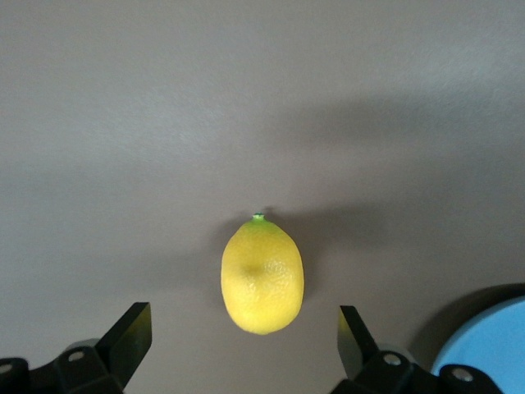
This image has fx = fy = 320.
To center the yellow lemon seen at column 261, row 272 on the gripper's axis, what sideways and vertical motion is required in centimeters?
0.8 cm right / 0.9 cm up
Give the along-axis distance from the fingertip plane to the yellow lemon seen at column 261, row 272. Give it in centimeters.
5.3 cm
